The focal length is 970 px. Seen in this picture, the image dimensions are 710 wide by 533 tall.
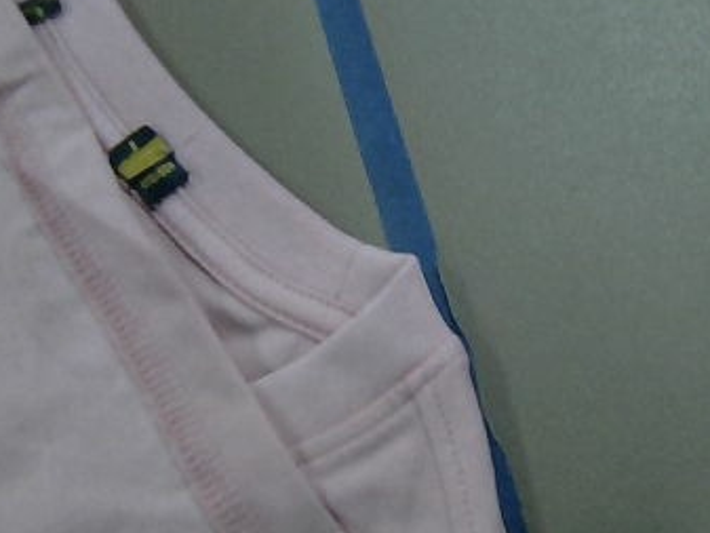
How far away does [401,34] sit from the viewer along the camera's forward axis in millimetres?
226

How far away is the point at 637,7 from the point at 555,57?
22 mm

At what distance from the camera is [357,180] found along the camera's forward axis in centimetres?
21.8

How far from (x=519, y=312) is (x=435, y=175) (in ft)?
0.118

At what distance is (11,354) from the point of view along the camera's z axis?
0.717 ft

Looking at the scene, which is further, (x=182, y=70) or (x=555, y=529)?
(x=182, y=70)

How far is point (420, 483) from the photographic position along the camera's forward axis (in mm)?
194

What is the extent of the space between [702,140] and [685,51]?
0.021 metres

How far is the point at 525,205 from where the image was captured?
0.686 ft

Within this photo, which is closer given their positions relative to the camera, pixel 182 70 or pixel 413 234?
pixel 413 234

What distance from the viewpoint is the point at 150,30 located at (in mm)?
237

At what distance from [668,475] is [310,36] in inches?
4.96

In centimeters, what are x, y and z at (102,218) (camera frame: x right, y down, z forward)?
(-5.5, -1.0, 22.1)

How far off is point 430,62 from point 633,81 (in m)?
0.045

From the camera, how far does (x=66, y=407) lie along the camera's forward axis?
21.3cm

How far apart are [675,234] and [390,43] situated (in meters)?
0.078

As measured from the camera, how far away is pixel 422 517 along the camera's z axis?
7.56 inches

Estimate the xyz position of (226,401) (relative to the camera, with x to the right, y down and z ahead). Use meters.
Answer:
(-0.027, 0.028, 0.205)

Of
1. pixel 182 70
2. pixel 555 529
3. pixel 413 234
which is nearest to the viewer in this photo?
pixel 555 529

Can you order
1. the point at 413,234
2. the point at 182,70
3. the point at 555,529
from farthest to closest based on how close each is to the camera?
the point at 182,70 → the point at 413,234 → the point at 555,529

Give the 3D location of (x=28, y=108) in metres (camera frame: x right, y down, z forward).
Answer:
(-0.074, -0.036, 0.235)

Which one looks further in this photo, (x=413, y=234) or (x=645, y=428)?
(x=413, y=234)

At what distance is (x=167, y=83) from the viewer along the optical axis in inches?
9.10
